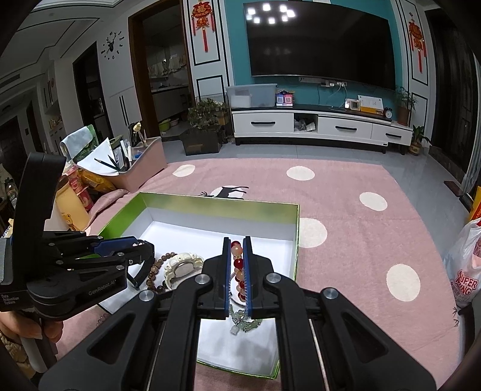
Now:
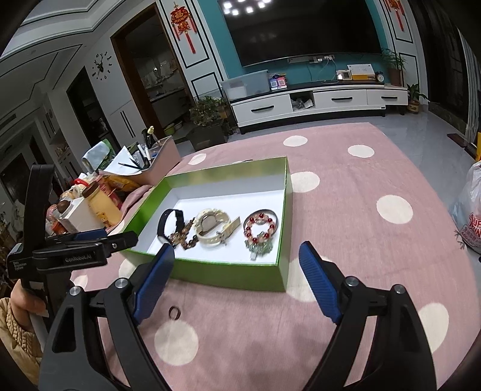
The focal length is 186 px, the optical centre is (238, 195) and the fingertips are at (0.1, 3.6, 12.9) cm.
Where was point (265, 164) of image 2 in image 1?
[268, 208]
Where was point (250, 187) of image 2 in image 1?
[243, 228]
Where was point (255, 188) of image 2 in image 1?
[249, 231]
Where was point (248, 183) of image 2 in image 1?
[242, 224]
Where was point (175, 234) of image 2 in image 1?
[141, 272]
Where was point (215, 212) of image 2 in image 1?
[195, 259]
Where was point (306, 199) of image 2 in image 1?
[309, 258]
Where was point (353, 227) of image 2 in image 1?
[358, 304]
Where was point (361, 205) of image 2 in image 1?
[370, 275]
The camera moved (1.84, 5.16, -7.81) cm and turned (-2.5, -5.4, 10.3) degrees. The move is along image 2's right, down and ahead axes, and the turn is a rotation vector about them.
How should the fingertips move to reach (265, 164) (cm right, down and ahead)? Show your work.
Same point in image 1: (268, 208)
Lens distortion: small
Corrected for the turn = (268, 208) rotated by (2.5, 5.4, -10.3) degrees = (287, 193)
Parallax in y = 193 − 164 = 29 px
Pixels from centre = 193 − 195 = -2 px
Depth = (focal length × move down − pixels from centre × move ahead) ÷ parallax = (186 × 5.16 − (-2) × (-7.81)) ÷ 29 = (959.76 − 15.62) ÷ 29 = 944.14 ÷ 29 = 32.6 cm
Right of the camera ≈ 4.9 cm
Down from the camera ≈ -5.4 cm
From the fingertips = (right, down, depth) − fingertips = (4.9, -5.4, 32.6) − (0.1, 3.6, 12.9) = (4.8, -9.0, 19.7) cm
Would closing now pinch that exact spot? no
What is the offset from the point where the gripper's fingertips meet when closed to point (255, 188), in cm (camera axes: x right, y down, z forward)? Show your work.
Same point in image 1: (249, 231)
Lens distortion: small
Corrected for the turn = (249, 231) rotated by (2.5, 5.4, -10.3) degrees = (272, 219)
Parallax in y = 219 − 188 = 31 px
Pixels from centre = 219 − 195 = 24 px
Depth = (focal length × move down − pixels from centre × move ahead) ÷ parallax = (186 × 5.16 − 24 × (-7.81)) ÷ 31 = (959.76 − (-187.44)) ÷ 31 = 1147.2 ÷ 31 = 37.0 cm
Right of the camera = (x − centre x) × depth ÷ focal length = (255 − 238) × 37.0 ÷ 186 = 3.4 cm
Down from the camera = (y − centre y) × depth ÷ focal length = (188 − 195) × 37.0 ÷ 186 = -1.4 cm
From the fingertips = (right, down, depth) − fingertips = (3.4, -1.4, 37.0) − (0.1, 3.6, 12.9) = (3.3, -5.0, 24.1) cm
Would closing now pinch that exact spot? no
